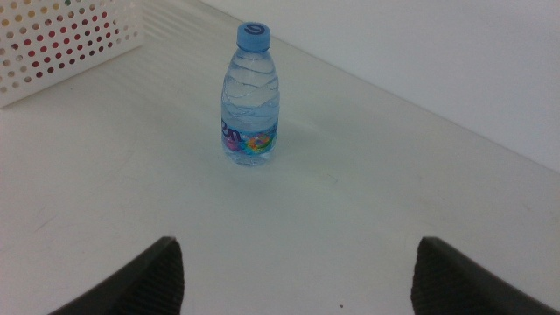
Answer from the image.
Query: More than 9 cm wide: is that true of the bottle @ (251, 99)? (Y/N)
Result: N
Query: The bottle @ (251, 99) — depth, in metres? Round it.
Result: ~0.41 m
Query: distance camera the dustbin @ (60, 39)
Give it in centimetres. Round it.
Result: ~54 cm
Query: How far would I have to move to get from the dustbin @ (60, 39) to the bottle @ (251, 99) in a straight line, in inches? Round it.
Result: ~12 in
